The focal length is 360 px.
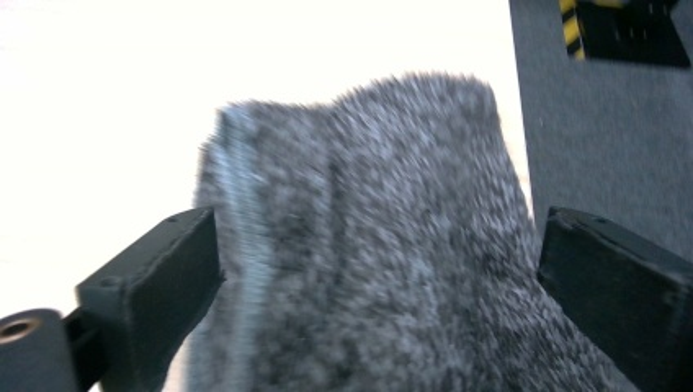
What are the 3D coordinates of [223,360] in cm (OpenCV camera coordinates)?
(-3.9, 5.2, 11.2)

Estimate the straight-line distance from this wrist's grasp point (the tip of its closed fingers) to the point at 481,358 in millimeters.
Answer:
64

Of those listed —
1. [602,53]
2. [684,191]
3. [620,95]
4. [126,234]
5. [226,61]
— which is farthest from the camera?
[602,53]

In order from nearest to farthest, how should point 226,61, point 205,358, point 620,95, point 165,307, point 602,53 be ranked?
point 165,307
point 205,358
point 226,61
point 620,95
point 602,53

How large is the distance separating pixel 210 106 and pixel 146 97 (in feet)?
0.117

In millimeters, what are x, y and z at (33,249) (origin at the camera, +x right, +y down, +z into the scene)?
(-126, 21, 143)

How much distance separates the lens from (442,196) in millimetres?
148

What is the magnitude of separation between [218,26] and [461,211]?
0.590 ft

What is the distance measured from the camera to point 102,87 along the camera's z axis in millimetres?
188

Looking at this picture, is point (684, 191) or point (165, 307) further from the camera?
point (684, 191)

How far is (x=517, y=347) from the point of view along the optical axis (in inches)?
4.94

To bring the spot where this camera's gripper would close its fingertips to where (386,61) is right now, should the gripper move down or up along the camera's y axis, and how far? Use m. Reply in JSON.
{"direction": "up", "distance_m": 0.085}

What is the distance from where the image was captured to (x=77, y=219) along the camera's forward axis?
0.490ft

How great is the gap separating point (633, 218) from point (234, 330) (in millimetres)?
1047

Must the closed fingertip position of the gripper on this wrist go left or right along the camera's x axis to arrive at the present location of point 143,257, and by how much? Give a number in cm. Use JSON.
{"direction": "left", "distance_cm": 4.5}

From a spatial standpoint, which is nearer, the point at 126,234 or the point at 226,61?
the point at 126,234

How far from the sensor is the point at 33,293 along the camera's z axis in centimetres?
13.4

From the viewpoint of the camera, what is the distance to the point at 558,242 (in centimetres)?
8.2

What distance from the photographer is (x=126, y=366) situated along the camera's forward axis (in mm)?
57

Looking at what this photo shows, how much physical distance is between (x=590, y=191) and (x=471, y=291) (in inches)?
37.63

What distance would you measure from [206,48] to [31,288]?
146mm

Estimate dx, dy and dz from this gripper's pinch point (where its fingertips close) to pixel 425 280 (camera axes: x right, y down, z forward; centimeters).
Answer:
(2.0, 2.2, 1.7)

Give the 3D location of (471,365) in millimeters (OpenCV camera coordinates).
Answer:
(44, 59, 124)

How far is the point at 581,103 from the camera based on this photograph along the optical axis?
1042 mm

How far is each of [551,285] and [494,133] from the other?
0.101m

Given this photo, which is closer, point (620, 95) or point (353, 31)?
point (353, 31)

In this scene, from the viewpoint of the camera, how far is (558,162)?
937 millimetres
